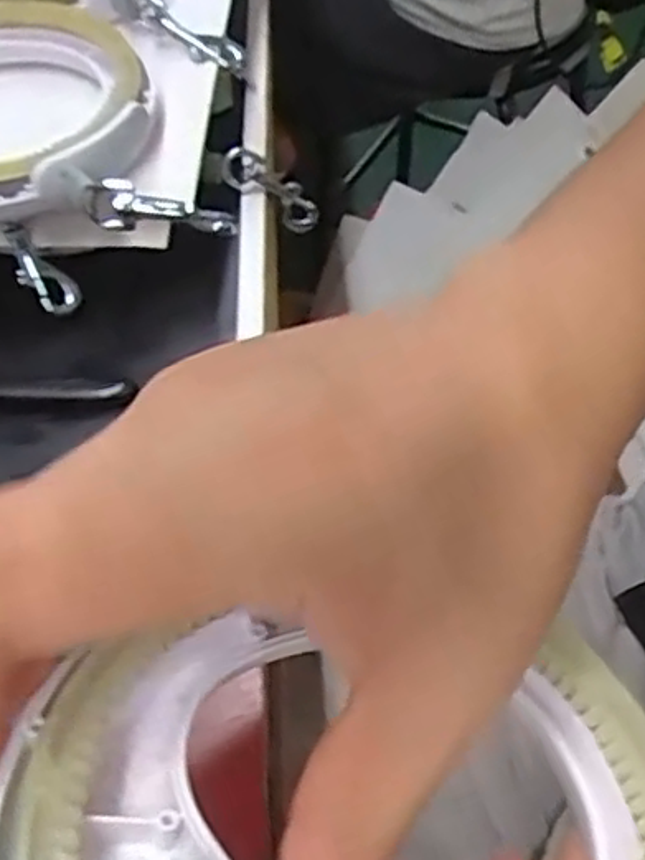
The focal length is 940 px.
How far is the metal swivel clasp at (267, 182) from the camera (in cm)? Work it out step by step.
Edge pixels: (223, 155), (317, 224)
Physical size ~ 5.9 cm
Size in pixels = sqrt((317 - 223)**2 + (224 - 155)**2) = 117 px
Distance = focal length * physical size / size in pixels = 940 * 5.9 / 117 = 47.4 cm
